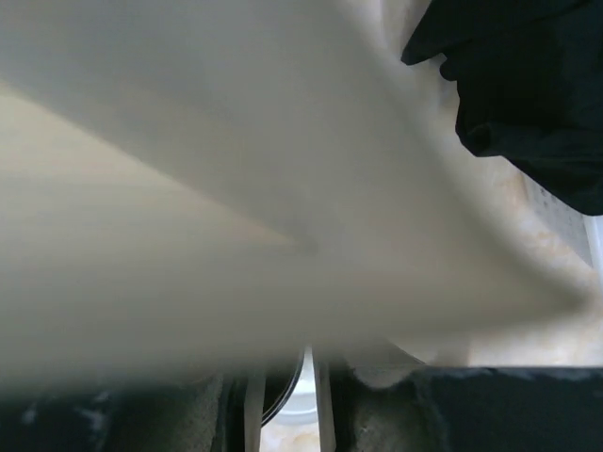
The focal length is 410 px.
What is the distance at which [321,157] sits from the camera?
0.912ft

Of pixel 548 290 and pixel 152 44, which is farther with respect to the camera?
pixel 548 290

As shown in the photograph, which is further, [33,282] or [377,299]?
[377,299]

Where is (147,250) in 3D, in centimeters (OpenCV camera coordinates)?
(-10.3, 1.6, 27.2)

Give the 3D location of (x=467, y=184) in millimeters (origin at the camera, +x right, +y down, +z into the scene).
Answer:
(124, -31, 304)

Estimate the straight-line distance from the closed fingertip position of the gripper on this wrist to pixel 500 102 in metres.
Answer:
0.143

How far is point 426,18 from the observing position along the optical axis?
218 millimetres

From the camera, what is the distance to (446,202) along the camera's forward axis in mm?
305

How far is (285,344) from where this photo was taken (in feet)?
0.957

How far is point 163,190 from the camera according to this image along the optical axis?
0.866 feet

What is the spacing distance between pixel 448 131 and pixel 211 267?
0.633 feet

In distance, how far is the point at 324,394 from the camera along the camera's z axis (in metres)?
0.092

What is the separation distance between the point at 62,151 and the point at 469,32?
23.8 cm

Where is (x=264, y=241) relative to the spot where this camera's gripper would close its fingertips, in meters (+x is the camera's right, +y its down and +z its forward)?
(-0.022, -0.011, 0.135)

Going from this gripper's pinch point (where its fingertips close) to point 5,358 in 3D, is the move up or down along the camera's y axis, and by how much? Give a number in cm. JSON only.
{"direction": "down", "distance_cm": 6.9}

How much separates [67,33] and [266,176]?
5.55 inches

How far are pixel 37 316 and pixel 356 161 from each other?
0.242m

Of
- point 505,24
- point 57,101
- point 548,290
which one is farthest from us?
point 548,290

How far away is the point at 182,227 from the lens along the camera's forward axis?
272mm

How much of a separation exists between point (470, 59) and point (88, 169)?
232 millimetres

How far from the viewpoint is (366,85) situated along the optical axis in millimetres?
270

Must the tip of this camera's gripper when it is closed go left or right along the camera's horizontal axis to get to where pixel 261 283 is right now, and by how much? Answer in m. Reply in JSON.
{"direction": "left", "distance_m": 0.024}

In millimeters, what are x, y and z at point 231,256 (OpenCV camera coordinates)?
(-49, 21, 282)

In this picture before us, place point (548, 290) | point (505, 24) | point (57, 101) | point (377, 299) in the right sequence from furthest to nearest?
point (548, 290) > point (377, 299) > point (57, 101) > point (505, 24)

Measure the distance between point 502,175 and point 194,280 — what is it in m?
0.240

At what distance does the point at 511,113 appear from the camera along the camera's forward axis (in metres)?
0.199

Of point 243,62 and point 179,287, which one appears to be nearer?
point 243,62
